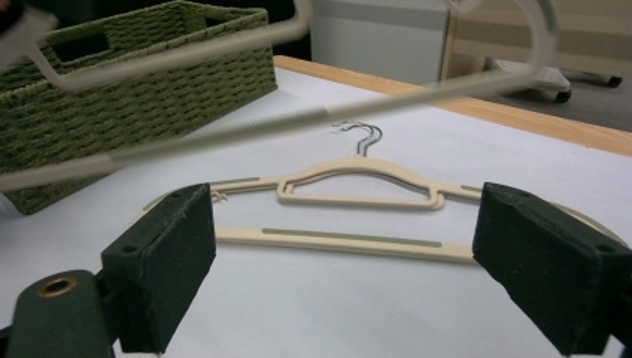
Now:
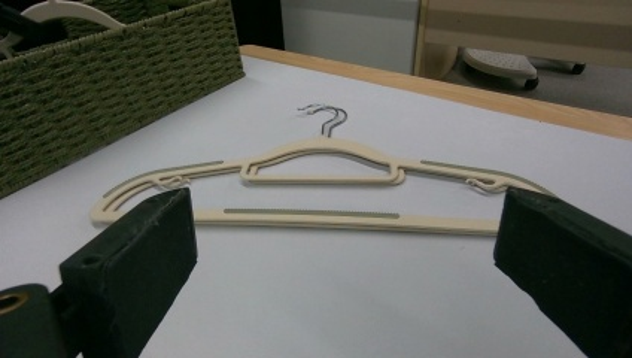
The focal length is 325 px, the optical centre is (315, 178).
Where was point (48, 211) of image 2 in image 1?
[91, 221]
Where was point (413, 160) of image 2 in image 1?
[453, 184]
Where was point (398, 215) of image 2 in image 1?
[440, 244]
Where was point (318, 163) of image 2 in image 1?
[354, 183]
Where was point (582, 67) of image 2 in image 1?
[618, 80]
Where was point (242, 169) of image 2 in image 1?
[278, 186]
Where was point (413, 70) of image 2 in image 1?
[439, 82]
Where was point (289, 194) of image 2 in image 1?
[326, 215]
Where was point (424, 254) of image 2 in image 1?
[468, 287]
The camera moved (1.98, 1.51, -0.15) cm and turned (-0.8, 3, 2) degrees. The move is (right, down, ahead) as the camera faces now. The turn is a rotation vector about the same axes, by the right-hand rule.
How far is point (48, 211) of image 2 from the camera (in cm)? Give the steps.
In image 1: (91, 221)
Lens distortion: small
Corrected for the turn = (91, 221) rotated by (0.8, -3, -2) degrees = (67, 226)
Disparity in x = 67 - 48 = 19 px
Pixels from centre = 67 - 315 = -248 px
Depth = (focal length × move right - pixels from centre × move ahead) / disparity = (325 × 1.98 - (-248) × (-0.15)) / 19 = (643.5 - 37.2) / 19 = 606.3 / 19 = 31.9 cm
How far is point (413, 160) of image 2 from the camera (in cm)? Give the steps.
In image 1: (453, 184)
Lens distortion: small
Corrected for the turn = (453, 184) rotated by (0.8, -3, -2) degrees = (433, 175)
Disparity in x = 433 - 413 = 20 px
Pixels from centre = 433 - 315 = 118 px
Depth = (focal length × move right - pixels from centre × move ahead) / disparity = (325 × 1.98 - 118 × (-0.15)) / 20 = (643.5 - (-17.7)) / 20 = 661.2 / 20 = 33.1 cm
